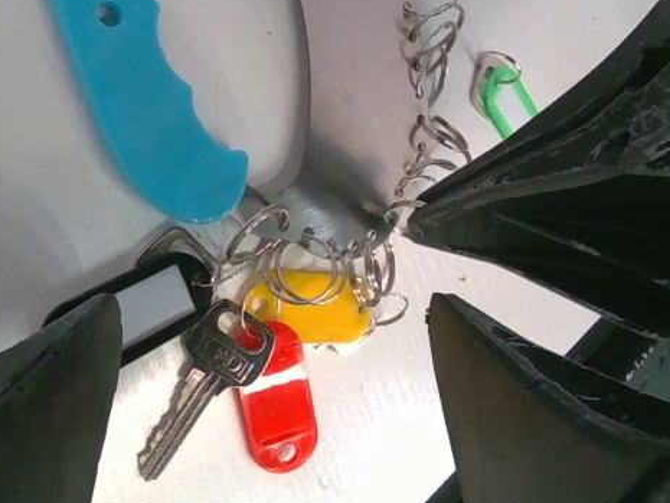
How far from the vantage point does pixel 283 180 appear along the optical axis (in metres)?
0.191

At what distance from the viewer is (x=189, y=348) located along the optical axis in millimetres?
171

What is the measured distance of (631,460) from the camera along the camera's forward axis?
67mm

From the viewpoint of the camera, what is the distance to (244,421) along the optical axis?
0.186 m

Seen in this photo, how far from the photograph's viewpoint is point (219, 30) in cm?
17.4

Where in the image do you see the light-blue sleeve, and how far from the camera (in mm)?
(128,74), 155 mm

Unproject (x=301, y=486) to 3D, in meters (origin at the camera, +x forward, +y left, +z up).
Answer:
(0.203, 0.011, -0.076)

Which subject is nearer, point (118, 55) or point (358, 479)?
point (118, 55)

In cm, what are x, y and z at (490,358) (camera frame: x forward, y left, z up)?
(10.9, -2.6, -1.8)

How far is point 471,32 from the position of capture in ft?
0.814

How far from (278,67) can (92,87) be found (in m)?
0.060

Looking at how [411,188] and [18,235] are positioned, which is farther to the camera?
[411,188]

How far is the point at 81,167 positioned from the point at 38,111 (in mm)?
17

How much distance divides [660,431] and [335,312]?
133mm

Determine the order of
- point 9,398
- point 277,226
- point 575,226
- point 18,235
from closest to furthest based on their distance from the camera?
1. point 9,398
2. point 18,235
3. point 575,226
4. point 277,226

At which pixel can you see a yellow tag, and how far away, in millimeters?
(313, 314), 195 millimeters

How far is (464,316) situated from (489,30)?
0.546ft

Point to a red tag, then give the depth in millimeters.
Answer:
(278, 401), 189 millimeters

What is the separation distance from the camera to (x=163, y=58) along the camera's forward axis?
16.1 centimetres

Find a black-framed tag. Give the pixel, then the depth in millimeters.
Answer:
(153, 303), 161 millimeters

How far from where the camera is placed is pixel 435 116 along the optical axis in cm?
23.6
